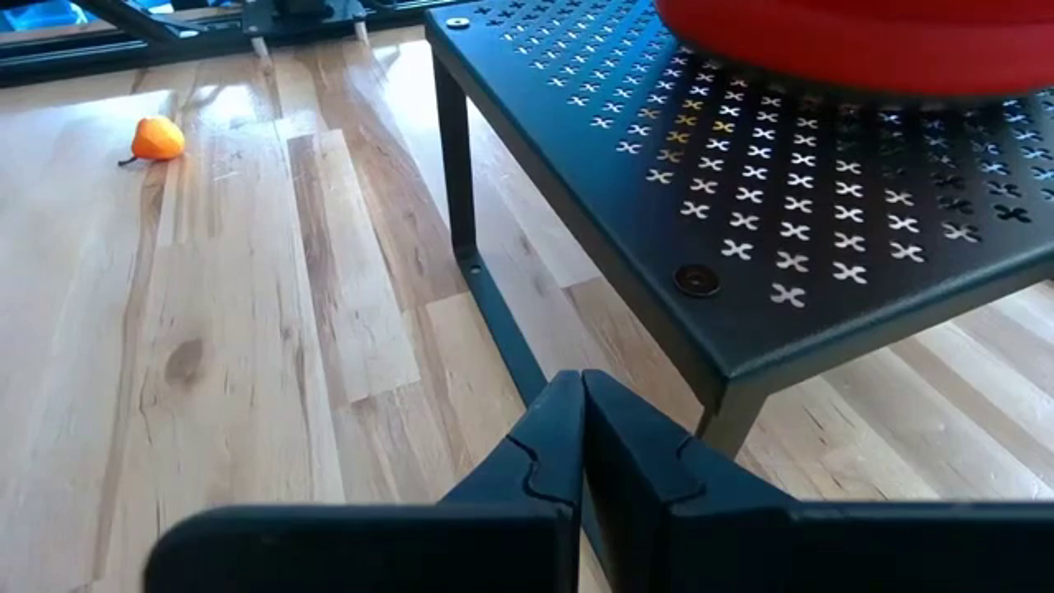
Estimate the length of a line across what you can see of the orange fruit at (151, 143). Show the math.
Actual size ≈ 3.1 cm
Edge pixels: (148, 118), (153, 160)
Size in the image = sqrt((153 - 148)^2 + (160 - 118)^2) = 42 px
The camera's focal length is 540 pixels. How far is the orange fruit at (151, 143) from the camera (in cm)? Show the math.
Distance = focal length * actual size / size in the image = 540 * 3.1 / 42 = 39.9 cm
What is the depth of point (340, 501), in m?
0.215
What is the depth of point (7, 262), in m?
0.325
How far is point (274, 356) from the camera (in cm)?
27.1
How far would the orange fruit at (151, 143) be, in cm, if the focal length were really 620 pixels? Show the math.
Distance = focal length * actual size / size in the image = 620 * 3.1 / 42 = 45.8 cm
